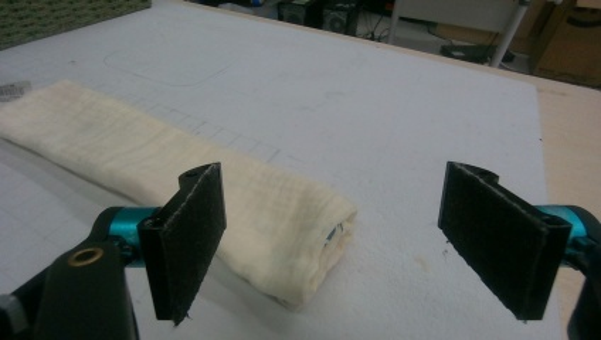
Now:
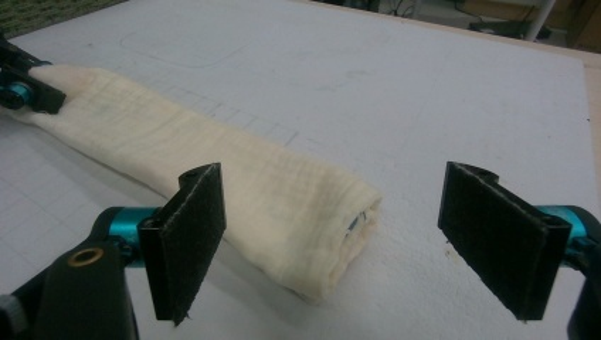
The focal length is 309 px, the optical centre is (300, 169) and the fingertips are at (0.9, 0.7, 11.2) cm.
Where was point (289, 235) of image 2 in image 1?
[273, 246]
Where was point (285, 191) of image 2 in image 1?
[268, 206]
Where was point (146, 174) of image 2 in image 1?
[135, 189]
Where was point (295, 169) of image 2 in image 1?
[277, 184]
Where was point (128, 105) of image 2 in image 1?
[113, 122]
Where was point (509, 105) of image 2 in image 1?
[473, 126]
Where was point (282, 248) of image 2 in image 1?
[267, 259]
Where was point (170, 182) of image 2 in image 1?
[159, 196]
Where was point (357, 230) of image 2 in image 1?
[335, 240]
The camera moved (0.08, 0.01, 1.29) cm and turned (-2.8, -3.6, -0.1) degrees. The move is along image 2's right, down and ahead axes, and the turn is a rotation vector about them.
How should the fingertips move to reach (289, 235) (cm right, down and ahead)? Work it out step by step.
Same point in image 1: (273, 246)
Lens distortion: small
Without the rotation = (273, 246) rotated by (2.8, 3.6, 0.1) degrees = (293, 230)
Parallax in y = 230 - 235 = -5 px, too small to triangulate
Estimated depth ~ 15.8 cm
Right of the camera = (x - centre x) * depth / focal length = (289 - 300) * 15.8 / 309 = -0.6 cm
Down from the camera = (y - centre y) * depth / focal length = (235 - 169) * 15.8 / 309 = 3.4 cm
From the fingertips = (right, down, depth) - fingertips = (-0.6, 3.4, 15.8) - (0.9, 0.7, 11.2) = (-1.5, 2.7, 4.6) cm
If I closed now, would that point be between the fingertips? no
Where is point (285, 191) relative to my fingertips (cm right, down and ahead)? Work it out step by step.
Same point in image 1: (268, 206)
Lens distortion: small
Without the rotation = (268, 206) rotated by (2.8, 3.6, 0.1) degrees = (288, 191)
Parallax in x = 288 - 285 = 3 px, too small to triangulate
Estimated depth ~ 17.7 cm
Right of the camera = (x - centre x) * depth / focal length = (285 - 300) * 17.7 / 309 = -0.9 cm
Down from the camera = (y - centre y) * depth / focal length = (191 - 169) * 17.7 / 309 = 1.3 cm
From the fingertips = (right, down, depth) - fingertips = (-0.9, 1.3, 17.7) - (0.9, 0.7, 11.2) = (-1.8, 0.6, 6.5) cm
If I closed now, would that point be between the fingertips? no
